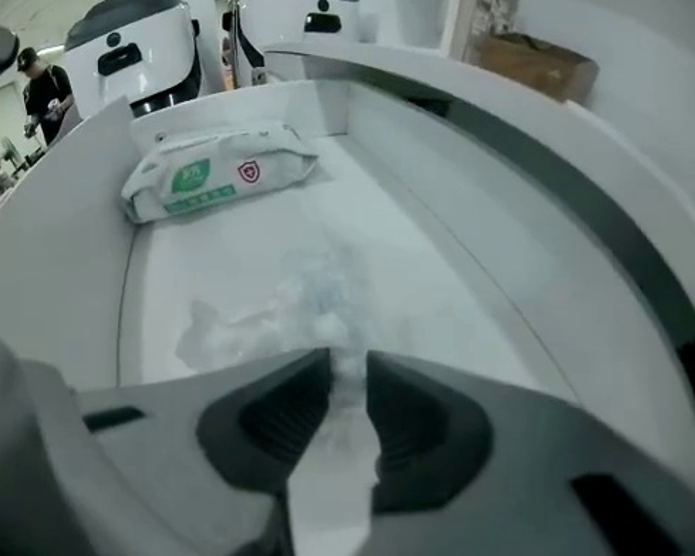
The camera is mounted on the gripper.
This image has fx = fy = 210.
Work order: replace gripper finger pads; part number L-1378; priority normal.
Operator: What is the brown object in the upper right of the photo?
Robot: A cardboard box
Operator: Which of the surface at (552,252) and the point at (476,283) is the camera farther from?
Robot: Between the surface at (552,252) and the point at (476,283), the greater distance from the camera belongs to the point at (476,283).
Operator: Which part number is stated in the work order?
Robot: L-1378
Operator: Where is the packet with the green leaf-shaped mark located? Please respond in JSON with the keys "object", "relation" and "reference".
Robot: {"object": "packet", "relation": "in", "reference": "white walled tray"}
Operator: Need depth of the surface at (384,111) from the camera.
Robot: In camera coordinates, the surface at (384,111) has a depth of 7.4 inches.
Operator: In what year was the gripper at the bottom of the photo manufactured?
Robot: Cannot be determined from the photo.
